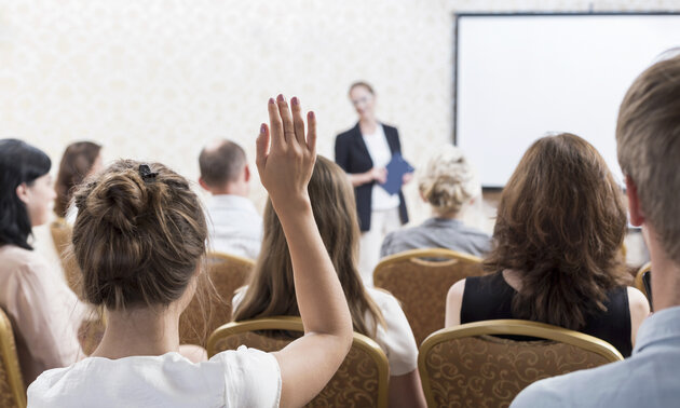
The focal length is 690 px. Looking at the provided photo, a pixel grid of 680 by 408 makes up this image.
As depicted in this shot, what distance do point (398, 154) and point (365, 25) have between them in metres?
1.48

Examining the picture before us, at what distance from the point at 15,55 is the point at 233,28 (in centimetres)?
203

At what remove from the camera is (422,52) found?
595 centimetres

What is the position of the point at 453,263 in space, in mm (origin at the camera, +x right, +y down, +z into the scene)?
(426, 224, 2580)

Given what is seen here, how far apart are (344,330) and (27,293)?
1312mm

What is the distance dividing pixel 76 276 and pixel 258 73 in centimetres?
512

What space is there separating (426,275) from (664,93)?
199 centimetres

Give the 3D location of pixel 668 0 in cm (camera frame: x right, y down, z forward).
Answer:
(270, -167, 567)

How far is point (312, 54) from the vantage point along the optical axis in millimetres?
6059

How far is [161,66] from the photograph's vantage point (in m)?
6.18

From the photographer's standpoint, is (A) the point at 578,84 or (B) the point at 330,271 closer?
(B) the point at 330,271

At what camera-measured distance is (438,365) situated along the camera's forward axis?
151cm

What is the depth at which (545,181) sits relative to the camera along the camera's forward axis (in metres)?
1.72

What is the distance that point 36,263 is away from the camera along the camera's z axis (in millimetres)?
2041

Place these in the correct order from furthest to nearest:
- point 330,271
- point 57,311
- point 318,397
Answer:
point 57,311 > point 318,397 > point 330,271

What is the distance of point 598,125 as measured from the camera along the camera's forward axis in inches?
227

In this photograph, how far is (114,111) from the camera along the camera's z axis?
20.6 feet

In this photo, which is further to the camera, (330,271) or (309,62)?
(309,62)

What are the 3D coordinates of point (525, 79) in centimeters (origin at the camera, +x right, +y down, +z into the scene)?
(157, -106, 584)

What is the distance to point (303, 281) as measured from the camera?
3.42 feet

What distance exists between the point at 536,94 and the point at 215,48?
2831 mm

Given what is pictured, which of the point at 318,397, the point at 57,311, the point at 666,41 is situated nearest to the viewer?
the point at 318,397

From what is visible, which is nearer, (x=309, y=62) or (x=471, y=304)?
(x=471, y=304)
